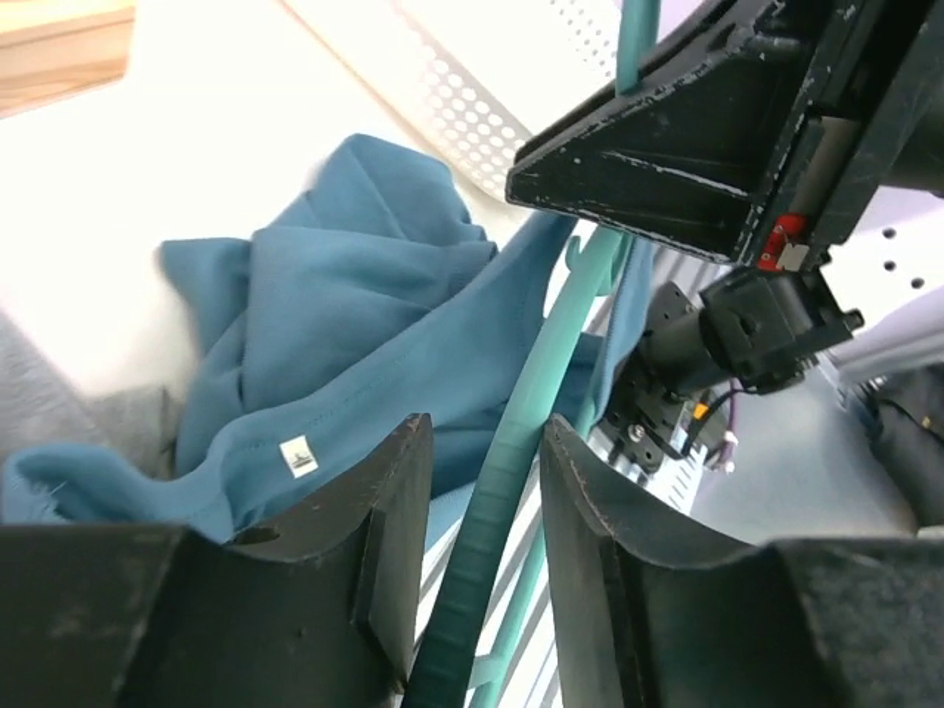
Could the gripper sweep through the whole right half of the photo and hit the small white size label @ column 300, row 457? no
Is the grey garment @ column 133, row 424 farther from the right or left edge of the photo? right
